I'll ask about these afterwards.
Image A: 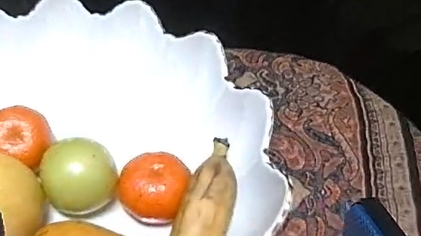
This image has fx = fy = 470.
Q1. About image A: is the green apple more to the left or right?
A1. left

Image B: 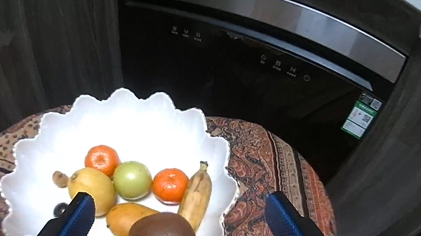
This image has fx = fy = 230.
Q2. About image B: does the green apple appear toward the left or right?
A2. left

